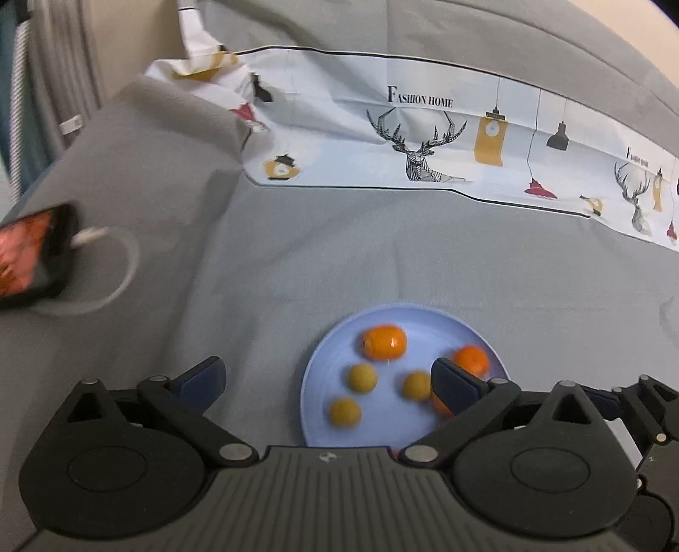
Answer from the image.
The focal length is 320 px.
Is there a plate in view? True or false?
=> True
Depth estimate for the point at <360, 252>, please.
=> About 14.9 inches
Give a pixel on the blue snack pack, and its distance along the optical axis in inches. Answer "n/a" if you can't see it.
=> n/a
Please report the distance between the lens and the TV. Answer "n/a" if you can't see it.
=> n/a
